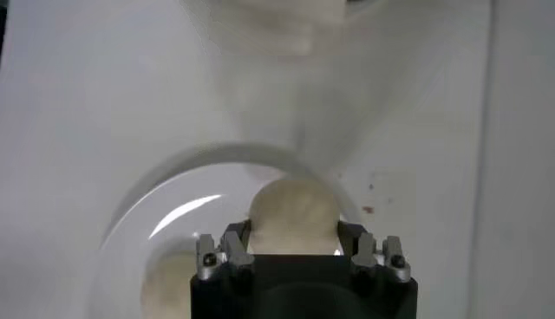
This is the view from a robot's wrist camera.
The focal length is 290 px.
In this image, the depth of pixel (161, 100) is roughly 333 mm.
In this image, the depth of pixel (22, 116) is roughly 316 mm.
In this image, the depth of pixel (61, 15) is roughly 324 mm.
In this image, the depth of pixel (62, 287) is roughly 314 mm.
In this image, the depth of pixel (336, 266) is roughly 156 mm.
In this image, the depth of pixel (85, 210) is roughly 320 mm.
